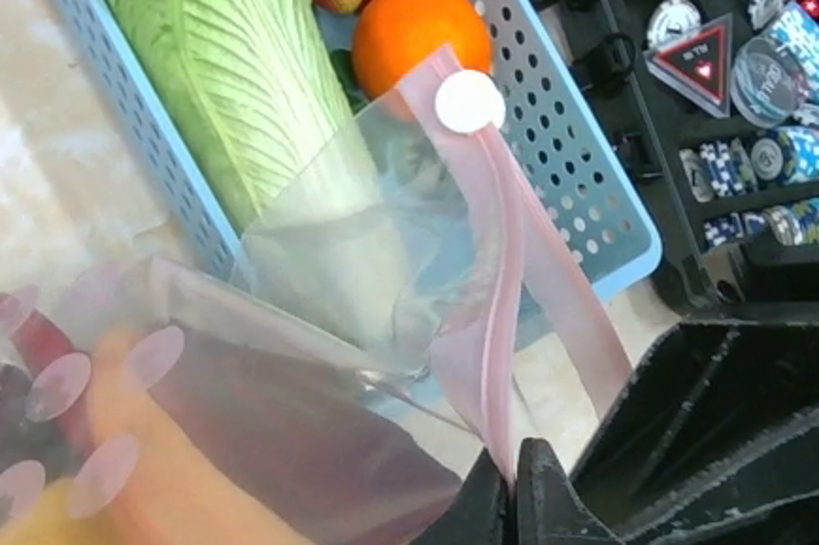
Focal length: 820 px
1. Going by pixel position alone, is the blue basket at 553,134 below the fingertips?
No.
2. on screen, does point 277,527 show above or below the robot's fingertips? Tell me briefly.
Point 277,527 appears below the robot's fingertips in the picture.
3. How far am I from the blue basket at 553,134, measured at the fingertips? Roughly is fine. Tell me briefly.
Straight-line range from the fingertips to the blue basket at 553,134: 34 cm.
